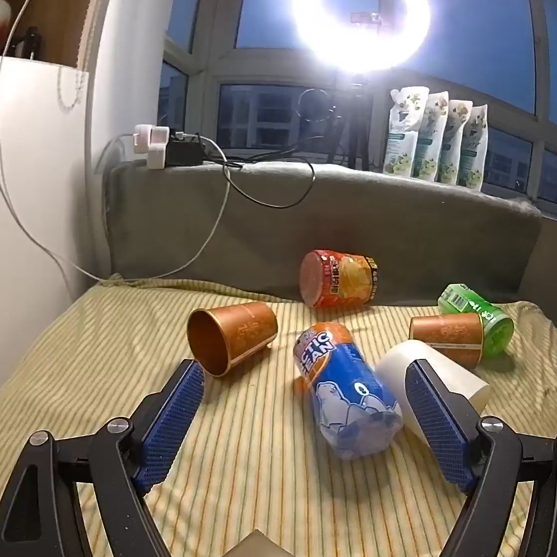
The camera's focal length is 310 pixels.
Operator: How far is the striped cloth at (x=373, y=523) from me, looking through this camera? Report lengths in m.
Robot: The striped cloth at (x=373, y=523) sits about 0.163 m away.
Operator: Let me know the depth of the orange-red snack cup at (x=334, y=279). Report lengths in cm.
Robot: The orange-red snack cup at (x=334, y=279) sits about 41.2 cm away.
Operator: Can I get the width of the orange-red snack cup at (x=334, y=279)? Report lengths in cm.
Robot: Somewhere near 7.6 cm.
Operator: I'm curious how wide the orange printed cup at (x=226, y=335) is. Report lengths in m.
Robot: Maybe 0.058 m.
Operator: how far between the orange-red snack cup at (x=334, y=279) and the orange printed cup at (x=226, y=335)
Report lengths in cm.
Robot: Best guess: 18.4 cm.
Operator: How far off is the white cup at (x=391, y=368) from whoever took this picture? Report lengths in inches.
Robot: Depth: 10.1 in.
